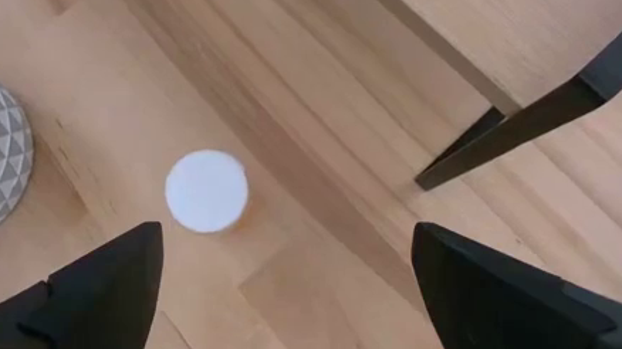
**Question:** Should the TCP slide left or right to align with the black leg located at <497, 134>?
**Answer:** right

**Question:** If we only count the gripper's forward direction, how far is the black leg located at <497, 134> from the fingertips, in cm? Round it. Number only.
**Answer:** 8

